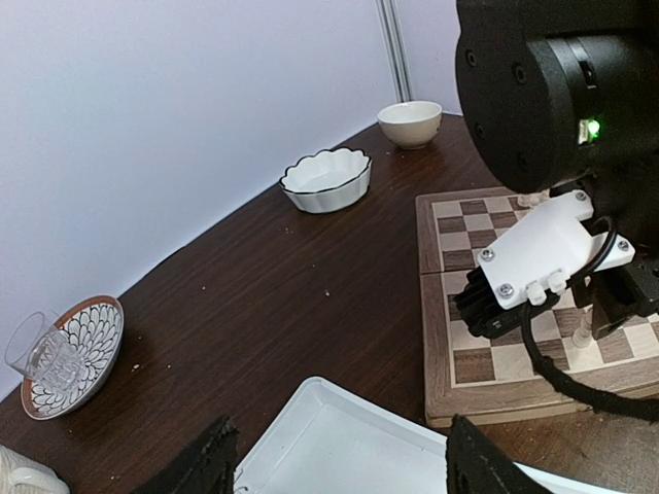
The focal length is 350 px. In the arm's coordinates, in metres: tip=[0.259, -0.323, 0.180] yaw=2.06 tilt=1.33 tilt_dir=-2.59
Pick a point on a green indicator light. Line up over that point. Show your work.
Green indicator light: at (592, 129)
Going straight down, the gripper lands: below the image
Gap right in the image ≈ 0.083 m
Gap up in the image ≈ 0.034 m
Image right, in the arm's axes = (cos(yaw), sin(yaw)) = (cos(2.06), sin(2.06)) = (-0.470, 0.883)
Image up, in the arm's axes = (-sin(yaw), cos(yaw)) = (-0.883, -0.470)
Move = gap right · image right + gap up · image up = 0.083 · (-0.470, 0.883) + 0.034 · (-0.883, -0.470) = (-0.069, 0.057) m
Goal = tip + move = (0.259, -0.323) + (-0.069, 0.057) = (0.190, -0.266) m
Length of the move = √((-0.069)² + 0.057²) = 0.089 m
Lined up already (within 0.02 m)? 0.089 ≥ 0.02, so no
